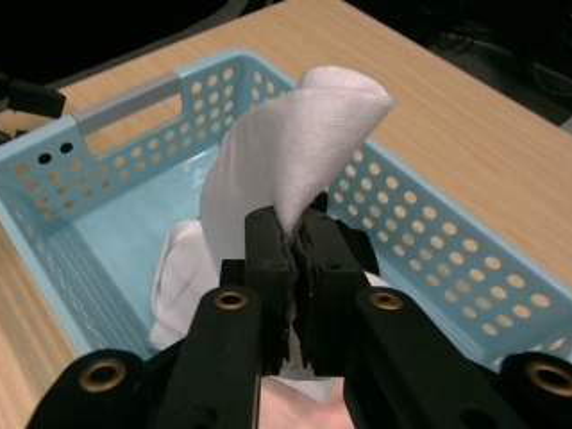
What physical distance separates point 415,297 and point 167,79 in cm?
23.8

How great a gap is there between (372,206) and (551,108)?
157.5cm

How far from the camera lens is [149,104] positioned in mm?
269

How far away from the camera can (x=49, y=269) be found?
7.91 inches

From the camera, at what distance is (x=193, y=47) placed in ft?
1.429

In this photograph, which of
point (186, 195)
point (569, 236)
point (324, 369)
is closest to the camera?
point (324, 369)

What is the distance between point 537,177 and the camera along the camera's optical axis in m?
0.384

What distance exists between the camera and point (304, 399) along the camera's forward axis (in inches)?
8.78

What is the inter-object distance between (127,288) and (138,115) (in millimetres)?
182

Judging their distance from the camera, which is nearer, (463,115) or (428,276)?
(428,276)

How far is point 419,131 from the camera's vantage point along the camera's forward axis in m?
0.401

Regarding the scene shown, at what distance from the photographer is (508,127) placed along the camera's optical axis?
42.1cm

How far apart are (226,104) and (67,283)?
185 mm

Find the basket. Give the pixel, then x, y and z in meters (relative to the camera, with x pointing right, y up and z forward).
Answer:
[444,242], at (0.099, -0.017, 0.254)

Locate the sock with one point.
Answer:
(285,161)

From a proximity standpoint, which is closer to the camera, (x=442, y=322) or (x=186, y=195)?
(x=442, y=322)

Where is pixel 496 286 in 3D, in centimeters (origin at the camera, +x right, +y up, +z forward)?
(12.4, -4.3, 24.2)

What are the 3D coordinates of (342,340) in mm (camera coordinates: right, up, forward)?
(11, -26, 80)

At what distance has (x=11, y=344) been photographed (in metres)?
0.232
